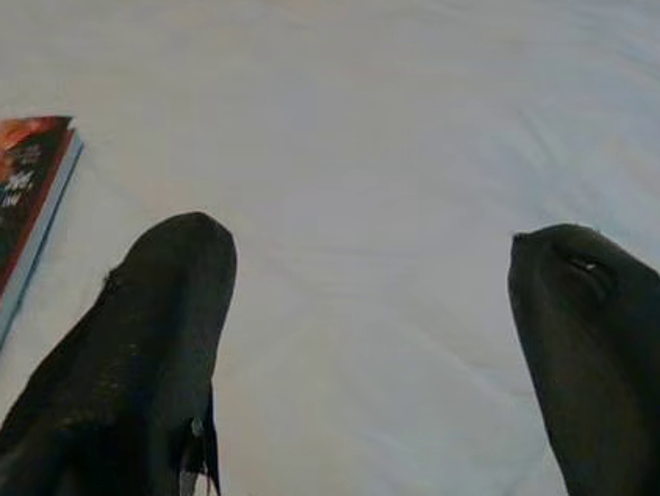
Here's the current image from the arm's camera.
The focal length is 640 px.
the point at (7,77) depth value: 523 mm
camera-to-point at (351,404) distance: 288 mm
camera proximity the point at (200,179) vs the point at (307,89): the point at (200,179)
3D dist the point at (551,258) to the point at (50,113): 464 mm
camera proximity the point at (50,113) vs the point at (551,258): the point at (551,258)
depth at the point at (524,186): 388 mm
